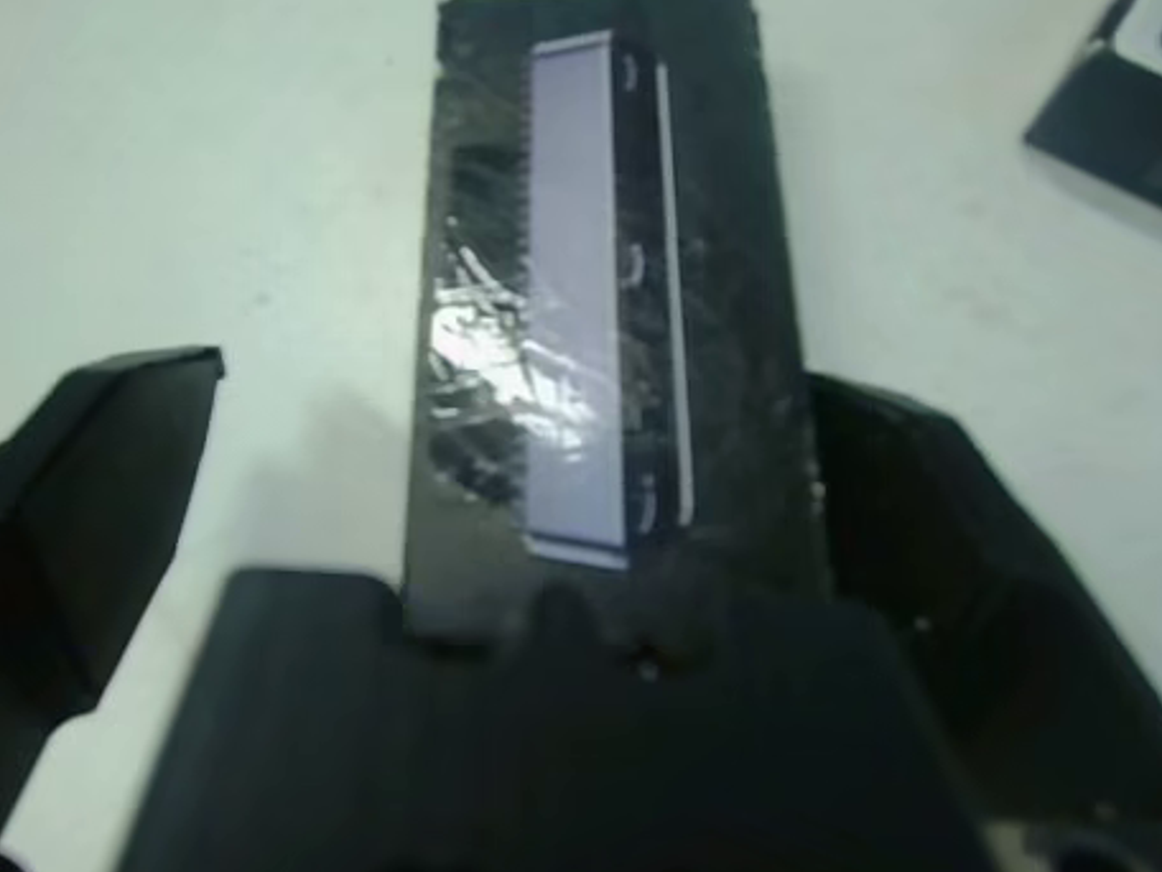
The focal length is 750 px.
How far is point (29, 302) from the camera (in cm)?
15.1
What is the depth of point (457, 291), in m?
0.103
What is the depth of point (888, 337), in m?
0.130
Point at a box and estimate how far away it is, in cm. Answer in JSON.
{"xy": [615, 455], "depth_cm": 9.1}
